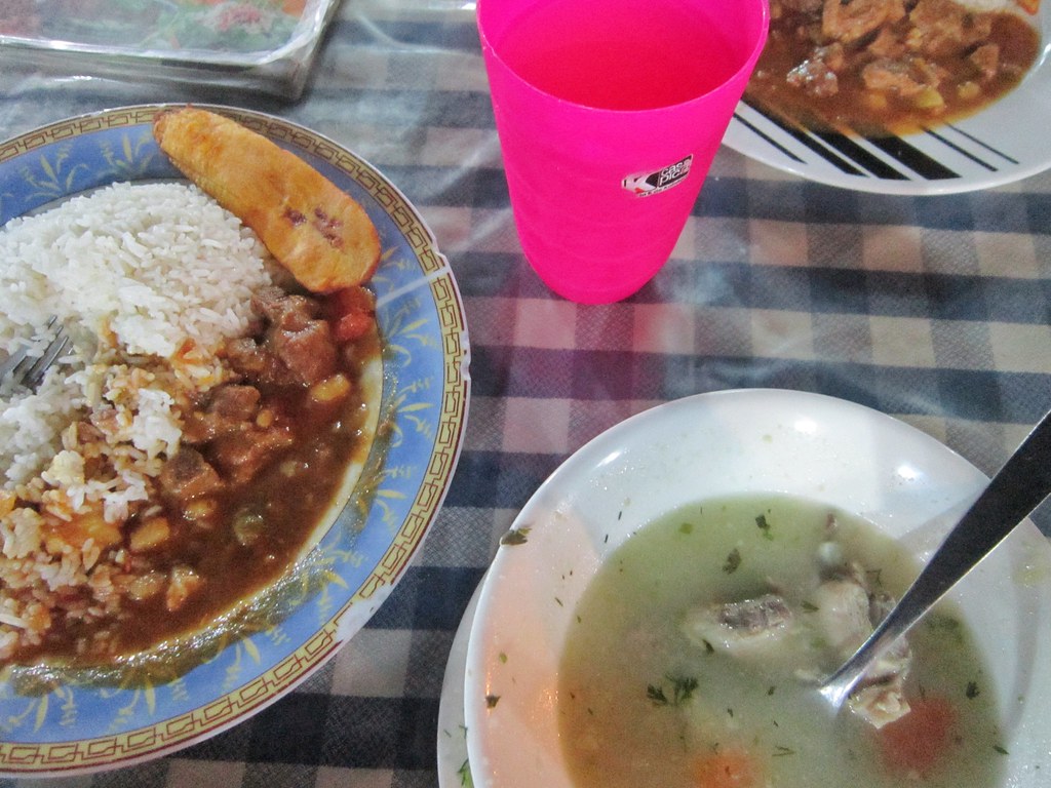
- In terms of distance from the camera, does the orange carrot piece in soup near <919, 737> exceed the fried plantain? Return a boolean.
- false
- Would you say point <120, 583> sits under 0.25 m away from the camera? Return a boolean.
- false
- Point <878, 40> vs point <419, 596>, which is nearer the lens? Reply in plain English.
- Between point <878, 40> and point <419, 596>, the one closer to the camera is point <419, 596>.
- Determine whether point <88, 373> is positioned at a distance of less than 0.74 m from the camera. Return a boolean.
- true
